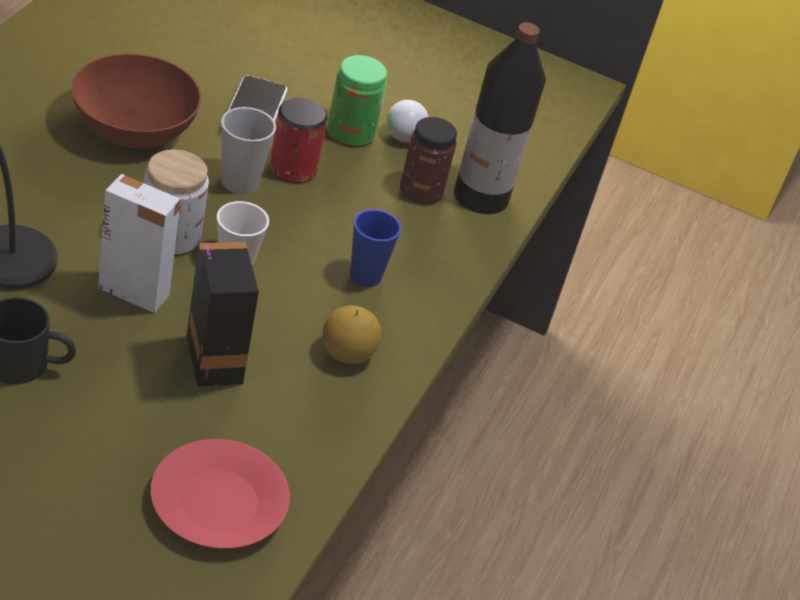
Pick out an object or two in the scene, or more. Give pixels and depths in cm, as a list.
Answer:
- cup [242, 225]: 222.7 cm
- bottle [501, 125]: 229.2 cm

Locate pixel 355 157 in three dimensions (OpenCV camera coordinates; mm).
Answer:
(-69, -222, 2449)

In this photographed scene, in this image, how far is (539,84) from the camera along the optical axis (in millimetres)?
2262

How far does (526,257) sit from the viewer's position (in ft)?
10.014

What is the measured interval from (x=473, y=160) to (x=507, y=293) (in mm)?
803

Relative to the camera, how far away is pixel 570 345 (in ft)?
10.318

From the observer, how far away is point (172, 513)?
1873 mm

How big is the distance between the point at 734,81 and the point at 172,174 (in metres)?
1.642

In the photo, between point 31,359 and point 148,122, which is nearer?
point 31,359

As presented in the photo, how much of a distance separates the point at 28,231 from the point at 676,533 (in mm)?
1317

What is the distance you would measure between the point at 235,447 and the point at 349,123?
2.199 feet

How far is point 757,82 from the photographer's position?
3365 millimetres

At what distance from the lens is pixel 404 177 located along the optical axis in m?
2.384

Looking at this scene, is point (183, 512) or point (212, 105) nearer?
point (183, 512)

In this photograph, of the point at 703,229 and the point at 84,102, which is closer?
the point at 84,102

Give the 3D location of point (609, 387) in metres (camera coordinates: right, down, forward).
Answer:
(0.409, 0.171, 3.079)

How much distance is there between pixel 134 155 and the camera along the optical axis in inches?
92.69

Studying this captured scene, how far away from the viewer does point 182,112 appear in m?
2.409
